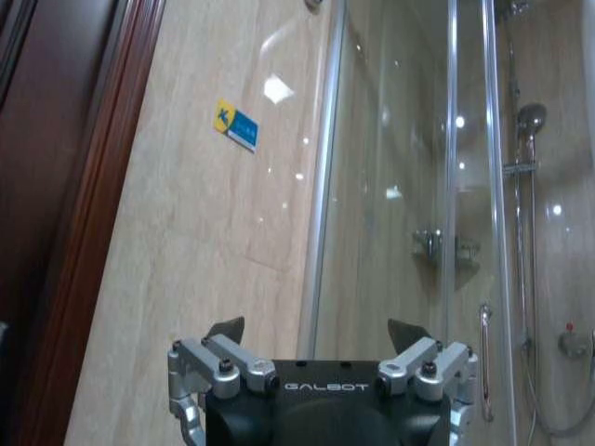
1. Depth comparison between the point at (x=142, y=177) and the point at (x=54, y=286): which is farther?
From the camera's viewpoint, the farther of the point at (x=142, y=177) and the point at (x=54, y=286) is the point at (x=142, y=177).
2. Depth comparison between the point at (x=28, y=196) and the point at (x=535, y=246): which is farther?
From the camera's viewpoint, the farther of the point at (x=28, y=196) and the point at (x=535, y=246) is the point at (x=535, y=246).
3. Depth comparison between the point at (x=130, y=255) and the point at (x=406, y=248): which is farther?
From the camera's viewpoint, the farther of the point at (x=130, y=255) and the point at (x=406, y=248) is the point at (x=406, y=248).
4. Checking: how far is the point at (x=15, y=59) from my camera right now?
The estimated depth of the point at (x=15, y=59) from the camera is 55.9 centimetres.
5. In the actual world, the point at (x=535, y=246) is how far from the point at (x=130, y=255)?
Straight-line distance, the point at (x=535, y=246) to the point at (x=130, y=255): 140.3 centimetres.
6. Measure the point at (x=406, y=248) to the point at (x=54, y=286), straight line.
The distance separating the point at (x=406, y=248) and the point at (x=54, y=286) is roughly 69.0 centimetres.
